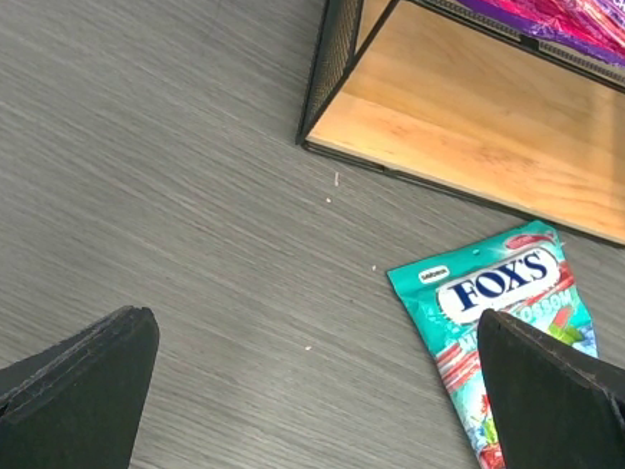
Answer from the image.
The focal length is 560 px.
1. the depth at the spot at (468, 367)? Tell me briefly.
Somewhere near 35.8 cm.
2. Is the camera closer to the spot at (115, 198) than to the spot at (475, 240)? True or false?
true
3. How much distance separates the camera from the spot at (68, 23)? Tell me briefly.
Around 36.1 cm.
4. Camera-to-spot at (339, 429) range? Tell me briefly.
It's roughly 34.5 cm from the lens.
5. What distance is the spot at (340, 174) from the camera at? Tell me briefly.
The depth is 39.4 cm.
